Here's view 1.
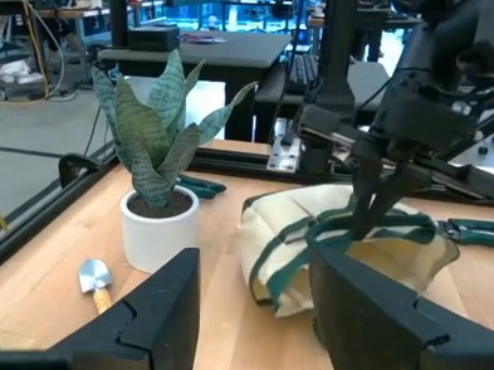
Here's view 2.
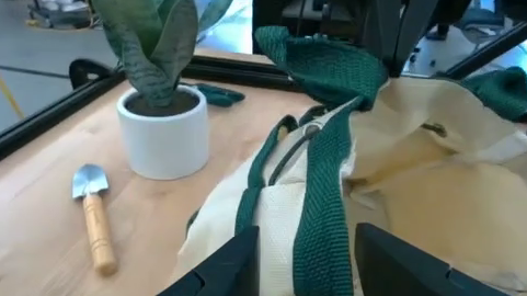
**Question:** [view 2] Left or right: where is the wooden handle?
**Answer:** Left.

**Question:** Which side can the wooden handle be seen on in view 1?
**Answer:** Left.

